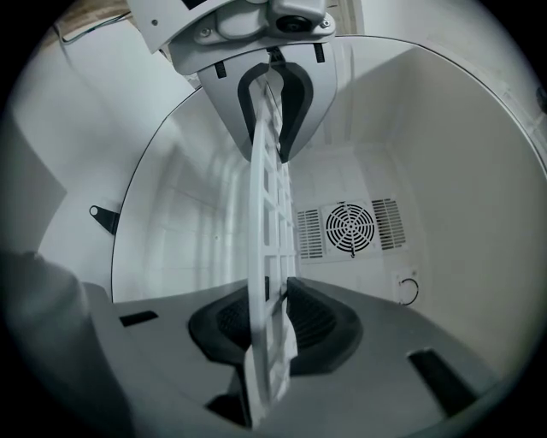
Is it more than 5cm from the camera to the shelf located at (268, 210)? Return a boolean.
True

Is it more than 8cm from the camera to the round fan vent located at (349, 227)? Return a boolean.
True

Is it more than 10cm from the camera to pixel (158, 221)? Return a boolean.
True

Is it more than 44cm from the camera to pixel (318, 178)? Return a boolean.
False

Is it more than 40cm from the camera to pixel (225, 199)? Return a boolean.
False

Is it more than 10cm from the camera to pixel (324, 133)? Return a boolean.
True

